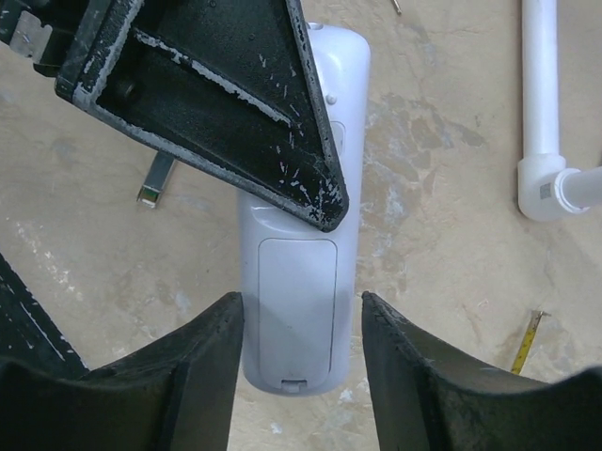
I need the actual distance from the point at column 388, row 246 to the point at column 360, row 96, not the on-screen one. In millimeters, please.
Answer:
191 millimetres
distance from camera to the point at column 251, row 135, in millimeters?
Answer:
120 millimetres
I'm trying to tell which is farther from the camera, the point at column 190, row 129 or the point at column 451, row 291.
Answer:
The point at column 451, row 291
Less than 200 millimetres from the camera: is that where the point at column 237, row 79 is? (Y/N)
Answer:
Y
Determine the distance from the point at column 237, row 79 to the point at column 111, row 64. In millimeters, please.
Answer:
32 millimetres
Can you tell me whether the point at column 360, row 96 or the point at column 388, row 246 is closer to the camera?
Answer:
The point at column 360, row 96
